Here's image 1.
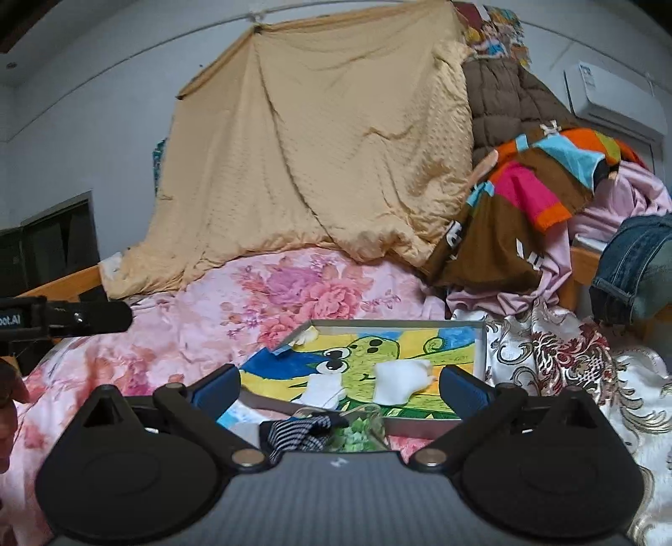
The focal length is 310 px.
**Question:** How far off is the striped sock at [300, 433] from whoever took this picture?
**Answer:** Its depth is about 0.241 m.

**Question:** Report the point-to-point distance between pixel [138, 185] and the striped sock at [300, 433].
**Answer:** That's roughly 1.513 m.

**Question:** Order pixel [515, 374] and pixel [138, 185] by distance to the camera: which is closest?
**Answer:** It looks like pixel [515, 374] is nearer.

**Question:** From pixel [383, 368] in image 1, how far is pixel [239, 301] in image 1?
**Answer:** Approximately 0.441 m.

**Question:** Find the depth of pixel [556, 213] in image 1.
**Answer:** 0.429 m.

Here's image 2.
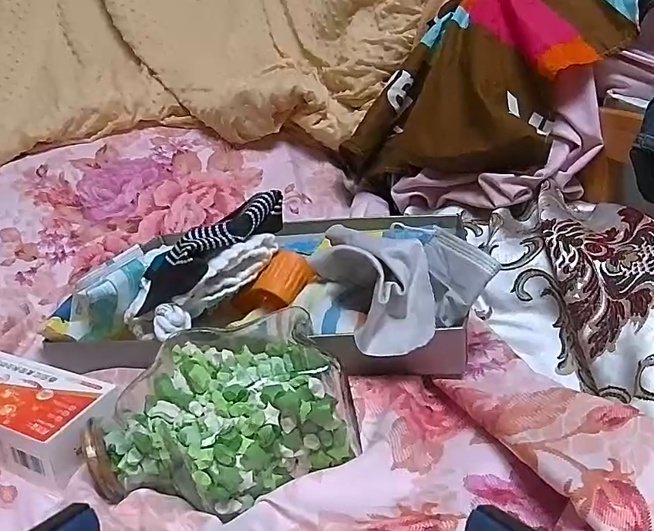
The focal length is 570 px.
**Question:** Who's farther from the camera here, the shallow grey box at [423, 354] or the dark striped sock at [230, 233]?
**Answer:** The dark striped sock, by depth.

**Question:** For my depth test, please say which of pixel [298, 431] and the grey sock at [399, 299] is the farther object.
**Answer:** The grey sock at [399, 299] is further.

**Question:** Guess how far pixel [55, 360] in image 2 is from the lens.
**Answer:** The camera is 0.448 m from pixel [55, 360] in image 2.

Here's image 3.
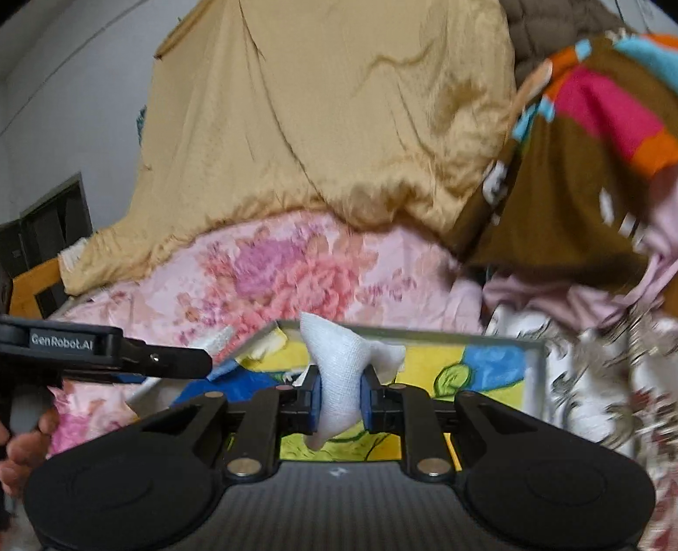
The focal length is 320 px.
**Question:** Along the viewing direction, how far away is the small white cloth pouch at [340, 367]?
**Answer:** 0.122 m or so.

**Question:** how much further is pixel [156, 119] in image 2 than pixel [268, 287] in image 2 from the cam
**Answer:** Depth difference is 0.403 m.

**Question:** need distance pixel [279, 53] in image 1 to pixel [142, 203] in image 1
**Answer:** Estimated: 0.942 m.

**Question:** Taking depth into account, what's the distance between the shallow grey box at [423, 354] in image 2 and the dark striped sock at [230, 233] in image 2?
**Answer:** ~0.173 m

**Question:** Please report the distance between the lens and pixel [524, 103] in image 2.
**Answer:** The camera is 0.603 m from pixel [524, 103] in image 2.

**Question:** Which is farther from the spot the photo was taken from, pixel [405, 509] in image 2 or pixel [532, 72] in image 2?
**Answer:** Pixel [532, 72] in image 2.

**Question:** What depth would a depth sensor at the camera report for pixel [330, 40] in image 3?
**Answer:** It's about 0.754 m away.

